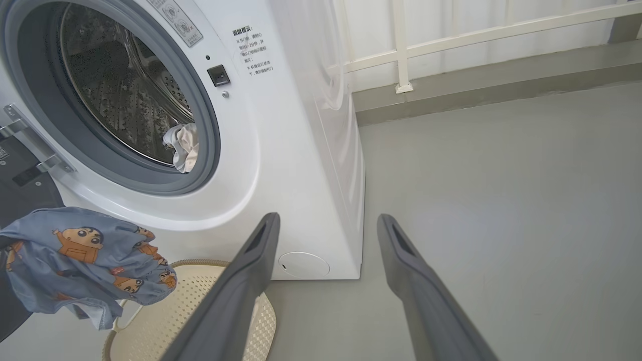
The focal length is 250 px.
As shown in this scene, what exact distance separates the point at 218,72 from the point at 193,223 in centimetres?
30.5

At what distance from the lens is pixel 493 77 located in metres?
0.898

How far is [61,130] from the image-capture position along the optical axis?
0.387 m

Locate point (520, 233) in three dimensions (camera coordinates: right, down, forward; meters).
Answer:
(0.399, 0.105, 0.484)

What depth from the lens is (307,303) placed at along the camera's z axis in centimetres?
50.6

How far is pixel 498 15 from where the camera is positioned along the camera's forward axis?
2.738 feet

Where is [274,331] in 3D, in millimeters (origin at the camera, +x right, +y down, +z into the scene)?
(-87, 287, 467)

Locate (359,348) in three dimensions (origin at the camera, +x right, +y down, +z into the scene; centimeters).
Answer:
(6.7, 28.4, 41.5)

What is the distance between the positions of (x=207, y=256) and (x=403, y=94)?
88.7 centimetres

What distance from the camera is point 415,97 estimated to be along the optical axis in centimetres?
94.7

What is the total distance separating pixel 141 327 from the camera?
1.527 feet

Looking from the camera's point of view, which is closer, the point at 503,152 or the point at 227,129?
the point at 227,129

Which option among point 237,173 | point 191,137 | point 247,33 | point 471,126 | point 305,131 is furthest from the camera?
point 471,126

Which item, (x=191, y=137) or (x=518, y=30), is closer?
(x=191, y=137)

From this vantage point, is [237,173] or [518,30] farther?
[518,30]

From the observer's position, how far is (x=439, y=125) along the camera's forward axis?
877 millimetres

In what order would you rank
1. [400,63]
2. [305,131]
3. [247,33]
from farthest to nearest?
[400,63] > [305,131] > [247,33]

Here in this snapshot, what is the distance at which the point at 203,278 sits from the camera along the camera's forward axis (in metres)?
0.529

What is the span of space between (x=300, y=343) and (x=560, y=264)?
48.2 cm

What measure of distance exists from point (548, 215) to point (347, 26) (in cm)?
87.2

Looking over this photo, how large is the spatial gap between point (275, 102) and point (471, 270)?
45.7 cm

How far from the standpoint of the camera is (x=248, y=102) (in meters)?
0.288

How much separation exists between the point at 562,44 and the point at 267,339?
4.482 feet
